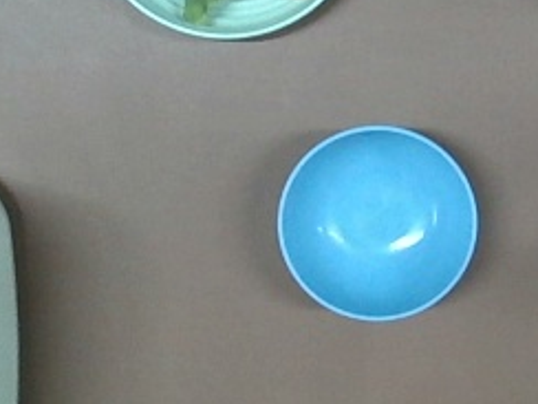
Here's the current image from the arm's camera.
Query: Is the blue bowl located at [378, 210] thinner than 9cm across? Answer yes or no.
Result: No
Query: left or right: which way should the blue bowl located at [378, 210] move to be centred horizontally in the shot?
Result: left
